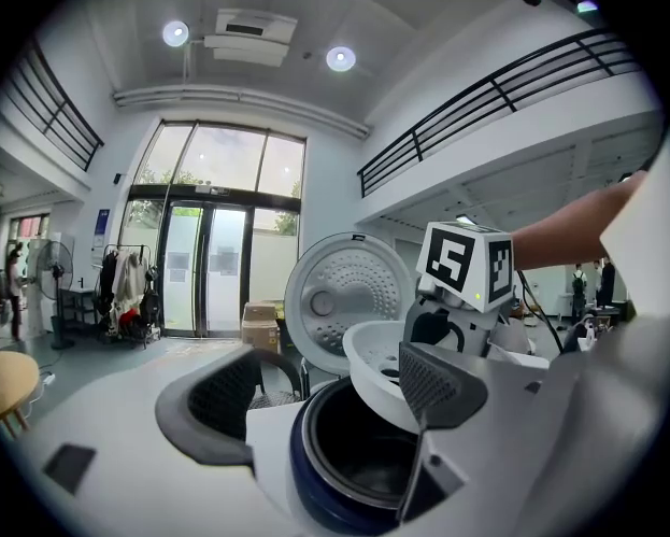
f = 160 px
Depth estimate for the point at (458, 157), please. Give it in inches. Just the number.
67.8
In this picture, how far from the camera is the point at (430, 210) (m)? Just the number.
3.603
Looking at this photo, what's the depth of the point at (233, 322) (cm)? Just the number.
300.4
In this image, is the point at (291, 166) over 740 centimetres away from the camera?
No.
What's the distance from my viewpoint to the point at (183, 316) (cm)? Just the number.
251.7
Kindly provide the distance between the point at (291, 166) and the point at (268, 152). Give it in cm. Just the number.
72.0
